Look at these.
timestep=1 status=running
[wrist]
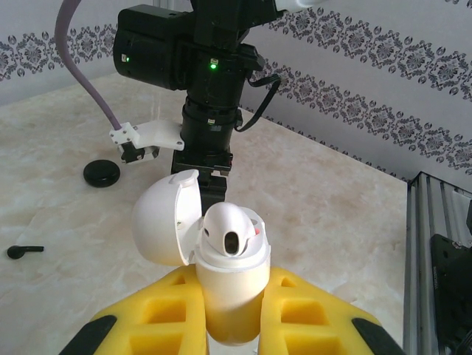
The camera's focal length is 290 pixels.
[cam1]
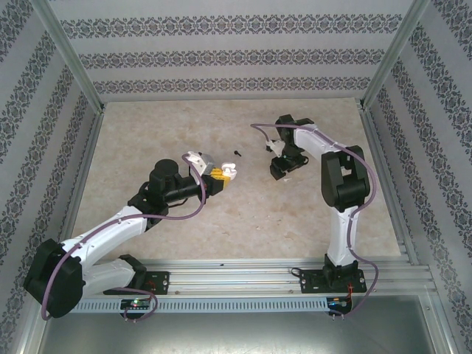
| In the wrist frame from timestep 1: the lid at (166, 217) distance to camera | 0.070 m. |
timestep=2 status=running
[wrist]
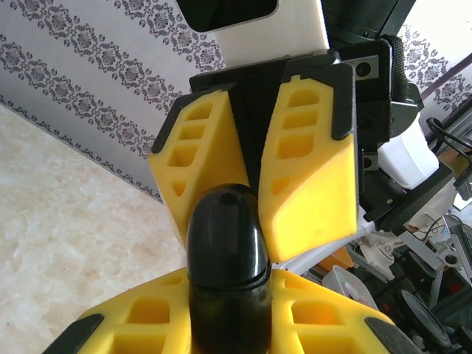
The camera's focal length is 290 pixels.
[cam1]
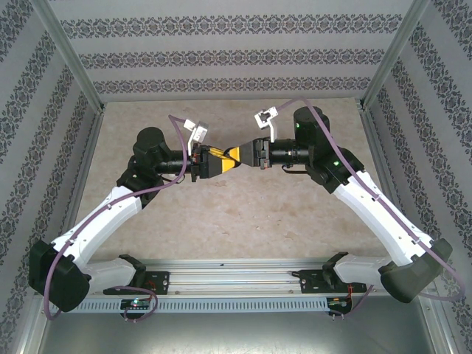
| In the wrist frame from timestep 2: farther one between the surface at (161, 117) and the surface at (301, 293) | The surface at (161, 117). |
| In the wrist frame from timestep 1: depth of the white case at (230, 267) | 0.070 m. |
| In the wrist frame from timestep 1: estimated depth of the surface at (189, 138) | 0.313 m. |
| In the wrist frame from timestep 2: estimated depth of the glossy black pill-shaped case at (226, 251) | 0.066 m. |
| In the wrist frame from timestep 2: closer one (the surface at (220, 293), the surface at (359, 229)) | The surface at (220, 293). |
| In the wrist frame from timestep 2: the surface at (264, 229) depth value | 0.073 m. |
